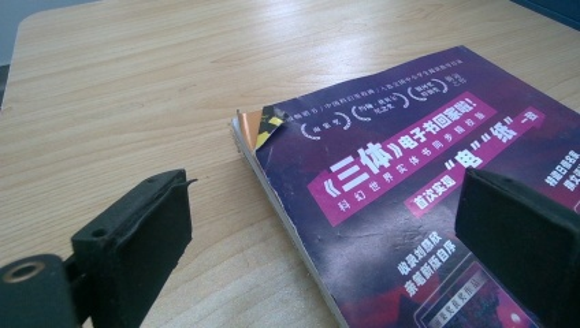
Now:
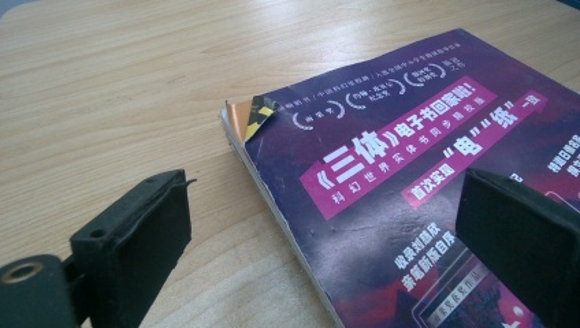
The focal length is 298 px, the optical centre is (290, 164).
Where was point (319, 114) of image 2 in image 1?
[326, 125]
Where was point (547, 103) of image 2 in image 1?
[545, 119]
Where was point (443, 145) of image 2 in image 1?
[445, 157]
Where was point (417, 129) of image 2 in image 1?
[420, 141]
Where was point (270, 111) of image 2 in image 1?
[279, 121]
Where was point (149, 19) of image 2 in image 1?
[162, 29]
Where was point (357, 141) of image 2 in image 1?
[363, 152]
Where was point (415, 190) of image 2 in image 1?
[417, 200]
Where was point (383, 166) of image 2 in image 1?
[387, 176]
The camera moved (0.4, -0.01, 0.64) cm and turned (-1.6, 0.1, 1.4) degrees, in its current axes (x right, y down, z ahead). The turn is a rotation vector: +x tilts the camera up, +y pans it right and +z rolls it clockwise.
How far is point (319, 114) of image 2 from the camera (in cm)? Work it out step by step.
Match in image 1: (326, 125)
Lens distortion: small
Corrected for the turn = (326, 125) rotated by (1.6, -0.1, -1.4) degrees = (325, 116)
Parallax in x = 325 - 319 = 6 px, too small to triangulate
Depth ≈ 16.1 cm
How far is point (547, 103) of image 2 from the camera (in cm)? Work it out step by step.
Match in image 1: (545, 119)
Lens distortion: small
Corrected for the turn = (545, 119) rotated by (1.6, -0.1, -1.4) degrees = (544, 104)
Parallax in x = 544 - 547 = -3 px, too small to triangulate
Depth ≈ 16.6 cm
